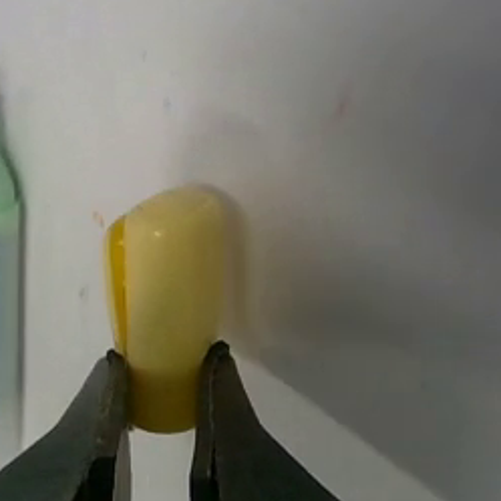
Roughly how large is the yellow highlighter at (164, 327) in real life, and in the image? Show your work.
Actual span: about 4.2 cm
Edges: (164, 194), (164, 431)
Apparent span = 431 - 194 = 237 px
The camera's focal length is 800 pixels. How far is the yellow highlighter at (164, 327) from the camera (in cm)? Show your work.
Depth = focal length * actual span / apparent span = 800 * 4.2 / 237 = 14.2 cm
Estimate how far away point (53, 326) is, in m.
0.20
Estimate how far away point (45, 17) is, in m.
0.17
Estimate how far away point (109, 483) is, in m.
0.09
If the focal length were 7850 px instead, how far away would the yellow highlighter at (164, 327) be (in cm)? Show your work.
Depth = focal length * actual span / apparent span = 7850 * 4.2 / 237 = 139.1 cm
